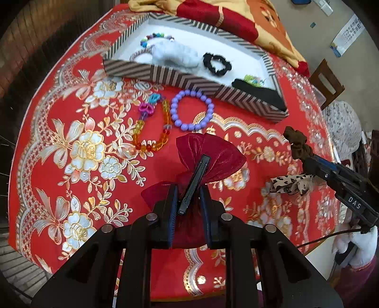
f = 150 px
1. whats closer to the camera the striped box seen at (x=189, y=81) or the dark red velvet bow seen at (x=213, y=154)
The dark red velvet bow.
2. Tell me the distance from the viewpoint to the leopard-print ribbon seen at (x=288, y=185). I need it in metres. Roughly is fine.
0.15 m.
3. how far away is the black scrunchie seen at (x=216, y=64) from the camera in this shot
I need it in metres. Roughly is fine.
0.25 m.
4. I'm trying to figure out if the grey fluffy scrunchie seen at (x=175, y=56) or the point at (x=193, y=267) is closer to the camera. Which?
The point at (x=193, y=267).
